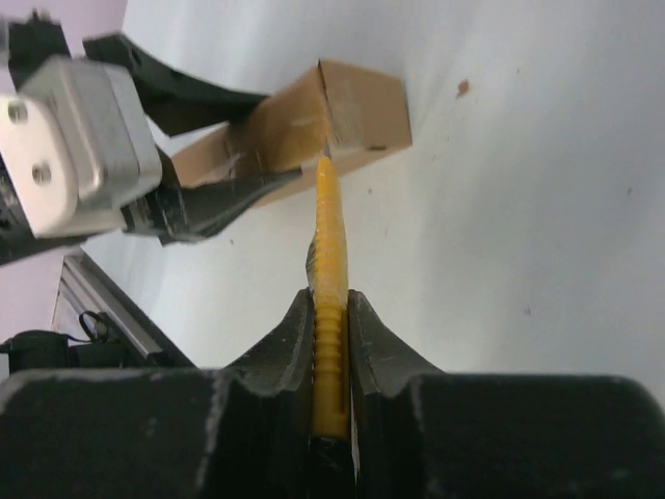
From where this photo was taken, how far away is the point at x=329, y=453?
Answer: Around 3.5 inches
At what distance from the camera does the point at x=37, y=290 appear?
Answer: Around 29.5 inches
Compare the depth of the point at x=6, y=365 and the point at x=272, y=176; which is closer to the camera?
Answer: The point at x=272, y=176
